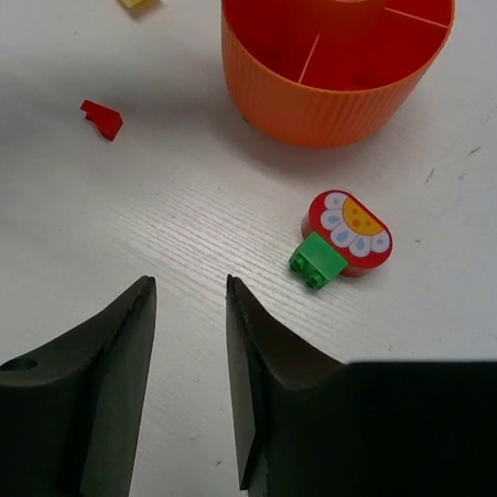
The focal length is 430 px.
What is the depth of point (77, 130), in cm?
36.0
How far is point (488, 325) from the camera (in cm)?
30.6
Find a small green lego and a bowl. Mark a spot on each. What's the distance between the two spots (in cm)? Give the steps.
Small green lego: pixel (317, 261), depth ~ 29.1 cm
Bowl: pixel (341, 78), depth ~ 31.6 cm
Difference across the image ~ 13.5 cm
Depth difference = 31.6 - 29.1 = 2.5 cm
Straight-line distance = sqrt(difference across the image**2 + depth difference**2) = sqrt(13.5**2 + 2.5**2) = 13.7 cm
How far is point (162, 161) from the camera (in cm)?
34.9
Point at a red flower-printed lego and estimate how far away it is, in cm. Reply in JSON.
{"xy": [349, 230], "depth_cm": 29.6}
